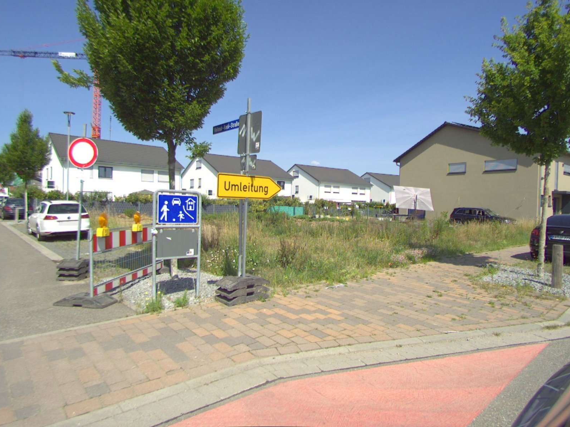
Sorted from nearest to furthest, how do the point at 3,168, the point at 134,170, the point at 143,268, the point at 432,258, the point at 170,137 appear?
the point at 170,137 < the point at 143,268 < the point at 432,258 < the point at 3,168 < the point at 134,170

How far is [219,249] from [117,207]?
80.3 feet

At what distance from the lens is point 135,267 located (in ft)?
25.4

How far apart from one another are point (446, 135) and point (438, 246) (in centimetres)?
2441

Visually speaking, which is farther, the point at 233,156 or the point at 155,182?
the point at 233,156

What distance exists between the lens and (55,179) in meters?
38.4

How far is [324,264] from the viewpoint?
7526mm

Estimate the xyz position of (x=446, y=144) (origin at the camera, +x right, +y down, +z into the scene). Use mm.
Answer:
(14208, -5857, 31813)

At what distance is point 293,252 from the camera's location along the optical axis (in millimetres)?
8599

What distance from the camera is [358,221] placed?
32801mm

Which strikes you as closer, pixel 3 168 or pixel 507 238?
pixel 507 238

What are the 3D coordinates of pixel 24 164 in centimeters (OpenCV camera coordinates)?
(-1570, -285, 2064)

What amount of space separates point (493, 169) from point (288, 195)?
25215 mm

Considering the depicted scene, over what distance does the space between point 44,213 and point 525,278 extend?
14.5m

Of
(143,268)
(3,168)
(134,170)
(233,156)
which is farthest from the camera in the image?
(233,156)

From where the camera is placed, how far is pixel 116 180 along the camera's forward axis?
40703 mm

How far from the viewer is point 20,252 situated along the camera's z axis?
9704 mm

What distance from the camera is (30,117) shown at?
21.3 m

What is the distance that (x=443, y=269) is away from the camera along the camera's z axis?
856 cm

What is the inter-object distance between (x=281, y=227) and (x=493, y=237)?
822 inches

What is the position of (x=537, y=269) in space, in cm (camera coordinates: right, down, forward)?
(567, 121, 821)

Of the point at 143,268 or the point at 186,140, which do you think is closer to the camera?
the point at 186,140

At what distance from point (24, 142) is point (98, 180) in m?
19.4
